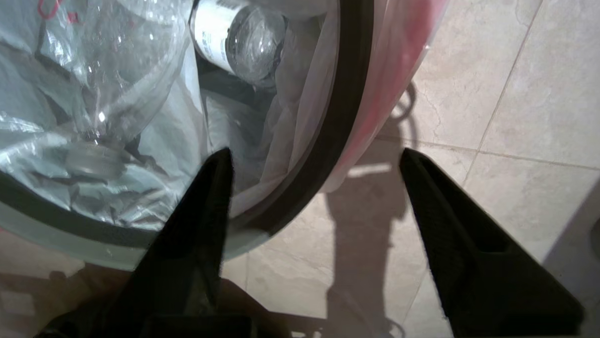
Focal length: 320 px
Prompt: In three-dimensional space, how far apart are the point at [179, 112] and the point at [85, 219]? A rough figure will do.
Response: ~0.09 m

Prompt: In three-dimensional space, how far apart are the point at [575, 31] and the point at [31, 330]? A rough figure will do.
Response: ~1.10 m

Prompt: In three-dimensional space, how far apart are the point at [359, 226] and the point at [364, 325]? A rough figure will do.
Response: ~0.24 m

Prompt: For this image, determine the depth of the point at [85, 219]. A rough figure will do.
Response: ~0.20 m

